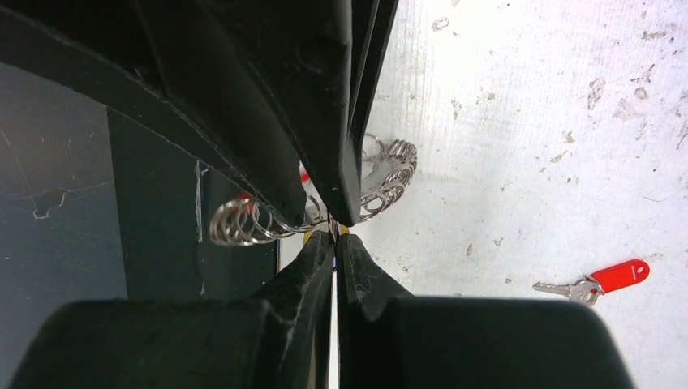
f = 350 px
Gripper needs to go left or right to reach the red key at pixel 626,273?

right

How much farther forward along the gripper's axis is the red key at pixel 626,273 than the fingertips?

~5.2 cm

